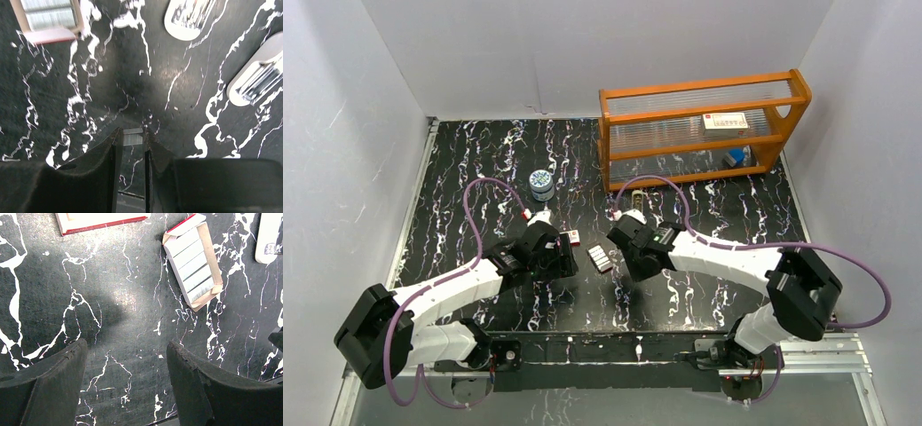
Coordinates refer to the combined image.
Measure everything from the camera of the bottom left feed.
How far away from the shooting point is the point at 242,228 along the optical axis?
212 millimetres

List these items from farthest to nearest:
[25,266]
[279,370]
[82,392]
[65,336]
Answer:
[279,370] > [82,392] > [65,336] > [25,266]

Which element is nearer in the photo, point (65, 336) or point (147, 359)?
point (65, 336)

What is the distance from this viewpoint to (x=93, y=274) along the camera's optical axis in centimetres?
15.8

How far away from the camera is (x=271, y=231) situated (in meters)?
0.213

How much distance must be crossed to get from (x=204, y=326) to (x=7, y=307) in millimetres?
201

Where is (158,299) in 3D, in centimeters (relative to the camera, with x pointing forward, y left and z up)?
(19.3, -1.7, 1.9)

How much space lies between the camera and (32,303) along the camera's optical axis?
0.144 meters

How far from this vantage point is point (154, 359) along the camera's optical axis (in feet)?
0.704

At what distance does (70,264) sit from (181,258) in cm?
10.1

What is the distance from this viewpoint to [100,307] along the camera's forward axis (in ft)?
0.555

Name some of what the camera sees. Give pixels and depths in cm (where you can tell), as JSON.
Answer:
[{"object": "open cardboard tray", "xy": [193, 262], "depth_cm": 19.0}, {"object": "red-and-white box sleeve", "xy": [95, 219]}]

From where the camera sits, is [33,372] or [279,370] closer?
[33,372]

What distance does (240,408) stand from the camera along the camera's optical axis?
5.5cm

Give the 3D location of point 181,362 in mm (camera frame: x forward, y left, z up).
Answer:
(108, -22, -24)

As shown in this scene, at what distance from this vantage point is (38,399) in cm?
6.8

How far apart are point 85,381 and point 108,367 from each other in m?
0.026

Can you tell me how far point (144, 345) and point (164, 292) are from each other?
0.058 m
